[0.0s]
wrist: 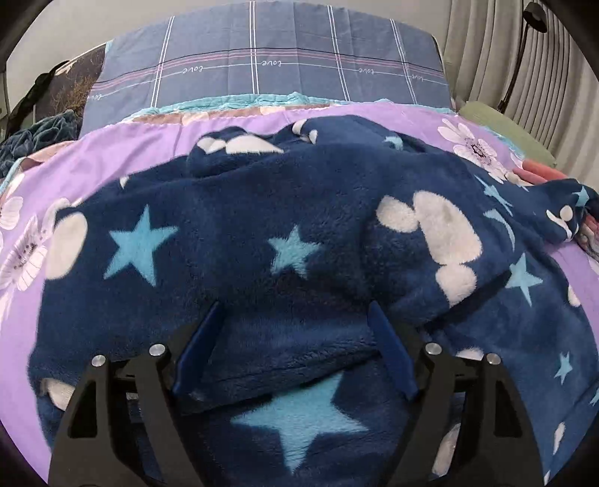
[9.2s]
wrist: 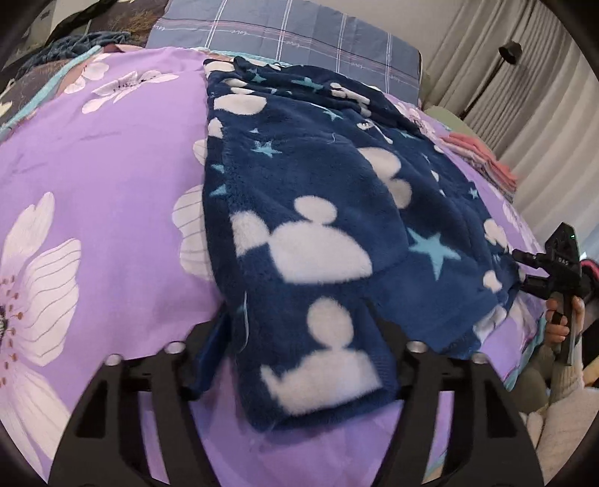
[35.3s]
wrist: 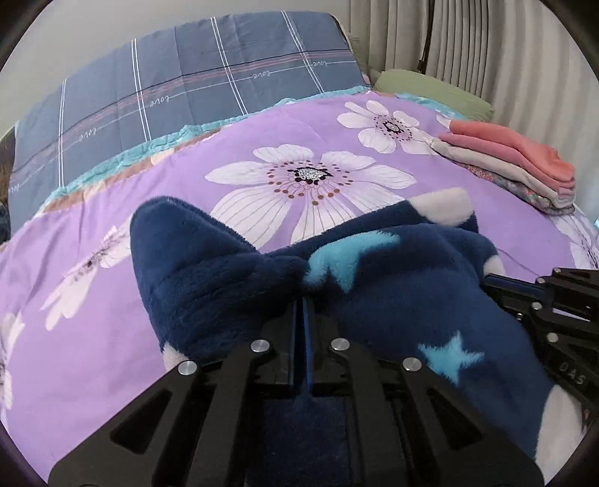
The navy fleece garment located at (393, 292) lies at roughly ten centimetres from the camera.
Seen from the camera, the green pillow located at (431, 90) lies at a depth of sixty-four centimetres.
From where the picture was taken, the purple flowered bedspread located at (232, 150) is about thirty-five centimetres away.
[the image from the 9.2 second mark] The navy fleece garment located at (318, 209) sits fifteen centimetres from the camera.
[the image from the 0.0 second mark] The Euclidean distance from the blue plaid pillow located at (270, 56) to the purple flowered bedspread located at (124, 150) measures fifty-four centimetres.
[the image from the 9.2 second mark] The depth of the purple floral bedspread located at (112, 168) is fourteen centimetres.
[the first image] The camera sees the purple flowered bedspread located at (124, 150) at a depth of thirty-three centimetres.
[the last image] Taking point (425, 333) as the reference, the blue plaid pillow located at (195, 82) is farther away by forty-six centimetres.
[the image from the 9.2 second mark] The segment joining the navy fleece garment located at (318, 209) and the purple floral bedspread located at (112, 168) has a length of seventeen centimetres.
